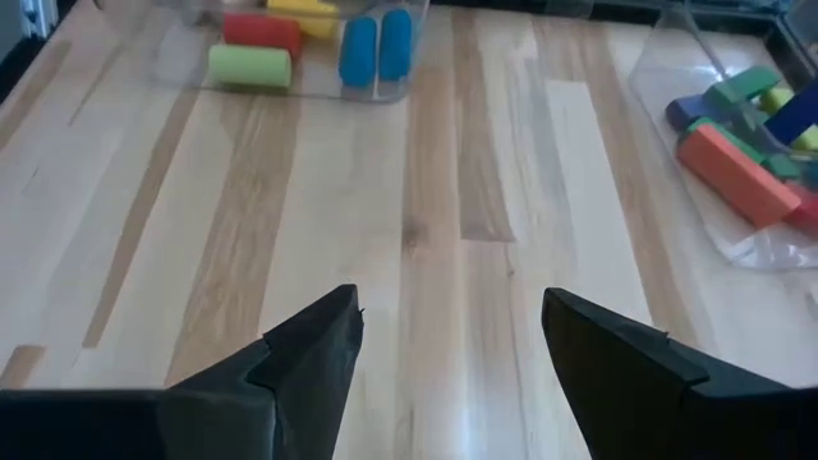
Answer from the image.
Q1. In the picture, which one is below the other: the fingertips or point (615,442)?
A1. point (615,442)

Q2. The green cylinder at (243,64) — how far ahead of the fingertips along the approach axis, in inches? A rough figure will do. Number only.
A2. 10

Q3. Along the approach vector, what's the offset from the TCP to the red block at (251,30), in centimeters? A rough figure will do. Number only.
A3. 29

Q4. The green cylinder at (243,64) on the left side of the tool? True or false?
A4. true

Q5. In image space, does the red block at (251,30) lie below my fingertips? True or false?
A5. false

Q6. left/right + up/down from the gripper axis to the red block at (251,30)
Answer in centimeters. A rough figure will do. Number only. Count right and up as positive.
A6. -15, 9

